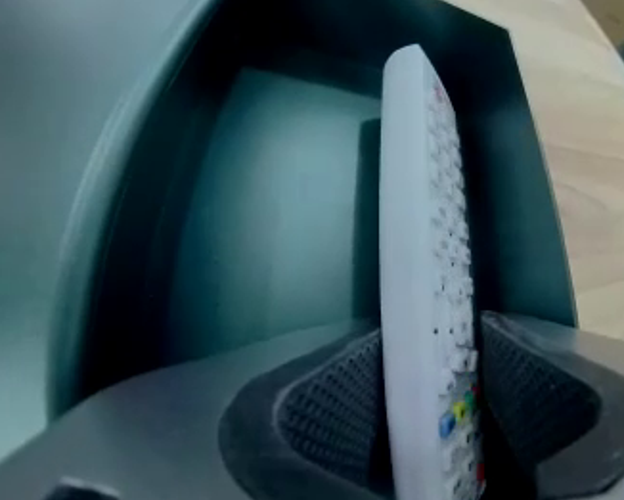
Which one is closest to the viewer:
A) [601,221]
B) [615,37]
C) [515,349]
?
[515,349]

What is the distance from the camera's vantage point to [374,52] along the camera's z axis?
0.127 metres

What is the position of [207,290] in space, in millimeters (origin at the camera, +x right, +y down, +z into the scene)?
(-39, 16, 119)

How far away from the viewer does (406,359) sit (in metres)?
0.094

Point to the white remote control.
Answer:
[429, 255]

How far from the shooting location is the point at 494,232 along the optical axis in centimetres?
10.9

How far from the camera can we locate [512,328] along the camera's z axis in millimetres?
86

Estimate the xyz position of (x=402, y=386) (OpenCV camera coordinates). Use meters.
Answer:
(0.027, 0.047, 0.094)

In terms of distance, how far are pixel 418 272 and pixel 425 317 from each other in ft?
0.048

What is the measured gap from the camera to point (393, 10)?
3.96 inches

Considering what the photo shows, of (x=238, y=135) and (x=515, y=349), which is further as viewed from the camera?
(x=238, y=135)

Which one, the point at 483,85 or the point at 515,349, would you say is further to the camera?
the point at 483,85

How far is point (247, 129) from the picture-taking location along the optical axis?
13.1cm

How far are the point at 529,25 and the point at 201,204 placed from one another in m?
0.330

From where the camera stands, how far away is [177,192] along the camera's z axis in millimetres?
120

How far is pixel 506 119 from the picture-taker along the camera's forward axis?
0.097 meters

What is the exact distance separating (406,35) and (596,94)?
9.39 inches

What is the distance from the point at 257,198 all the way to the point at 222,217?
1.6 cm
